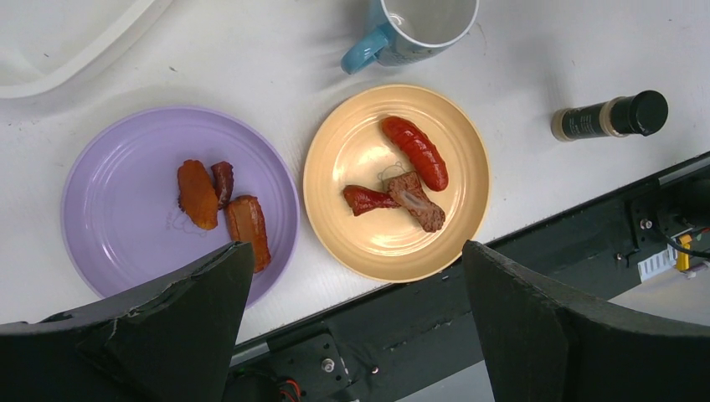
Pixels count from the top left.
Q: If the arm's fingers were set just wide enough for the red sausage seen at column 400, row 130, would they be too wide for the yellow plate seen at column 378, row 242?
A: No
Q: To put a marker next to the black-capped bottle seen at column 632, row 115 on the side nearest the red sausage, should it go on the right or left of the black-capped bottle seen at column 632, row 115 in the photo?
A: Left
Q: On a slide of this picture viewed from its reverse side, which way from the red sausage is the black-capped bottle seen at column 632, row 115, right or left?
A: Left
Q: If the red sausage and the yellow plate seen at column 378, row 242 were moved into a crowded drawer, which would need the smaller clear patch, the yellow plate seen at column 378, row 242 or the red sausage?
A: The red sausage
Q: To retreat from the purple plate seen at column 134, row 239, should a gripper at the image's centre head left or right in the picture?
A: Right
